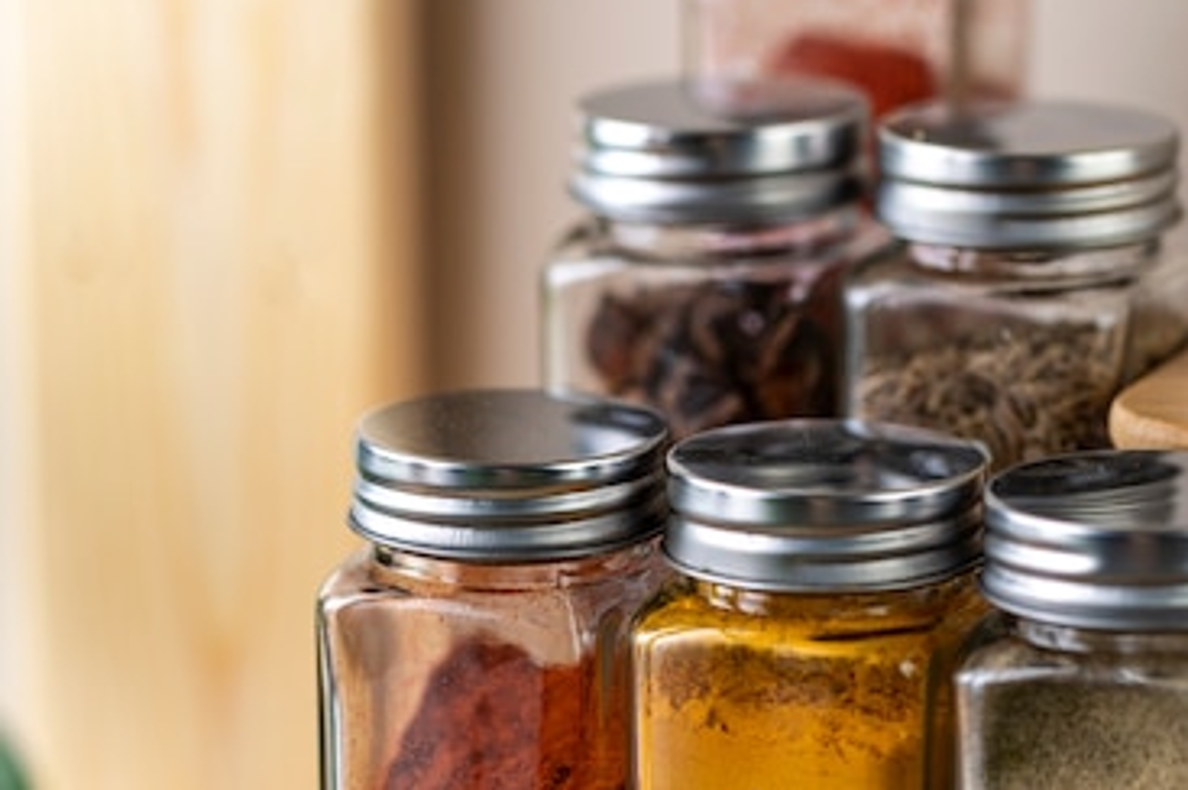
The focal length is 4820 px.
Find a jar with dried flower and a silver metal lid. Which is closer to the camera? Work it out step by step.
Jar with dried flower: pixel (710, 250), depth ≈ 70.3 cm
Silver metal lid: pixel (823, 506), depth ≈ 61.2 cm
Depths: 61.2 < 70.3
Answer: silver metal lid
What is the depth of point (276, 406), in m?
0.869
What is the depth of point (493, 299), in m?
0.856
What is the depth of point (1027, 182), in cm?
67.0
